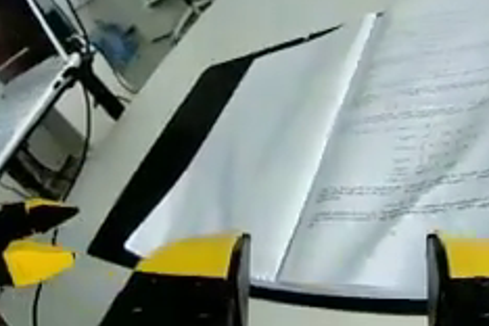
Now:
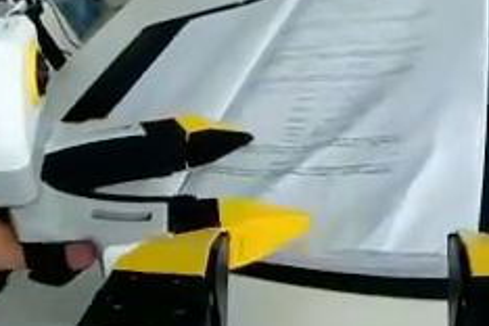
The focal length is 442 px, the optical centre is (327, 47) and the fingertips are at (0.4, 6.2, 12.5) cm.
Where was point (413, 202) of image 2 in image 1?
out of view
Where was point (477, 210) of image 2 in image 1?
out of view
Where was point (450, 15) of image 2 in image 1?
out of view
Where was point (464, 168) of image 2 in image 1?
out of view
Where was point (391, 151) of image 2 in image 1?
out of view
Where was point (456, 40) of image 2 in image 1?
out of view
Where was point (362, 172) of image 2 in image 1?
[476, 206]
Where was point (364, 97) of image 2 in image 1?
[462, 131]
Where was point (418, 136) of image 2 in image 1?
out of view
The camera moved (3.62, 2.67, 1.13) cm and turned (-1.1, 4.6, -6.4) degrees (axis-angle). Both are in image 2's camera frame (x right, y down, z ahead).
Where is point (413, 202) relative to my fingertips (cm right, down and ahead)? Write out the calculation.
Match in image 1: out of view, so can't triangulate
Depth by eye ≈ 18.9 cm
Right of the camera ≈ 3.9 cm
Down from the camera ≈ 7.0 cm
From the fingertips = (right, down, depth) − fingertips = (3.9, 7.0, 18.9) − (0.4, 6.2, 12.5) = (3.5, 0.8, 6.4) cm
Would the fingertips close on that exact spot? no
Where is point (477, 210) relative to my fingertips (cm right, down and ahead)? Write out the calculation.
Match in image 1: out of view, so can't triangulate
Depth by eye ≈ 17.8 cm
Right of the camera ≈ 6.6 cm
Down from the camera ≈ 7.2 cm
From the fingertips = (right, down, depth) − fingertips = (6.6, 7.2, 17.8) − (0.4, 6.2, 12.5) = (6.2, 1.0, 5.3) cm
Would the fingertips close on that exact spot? no
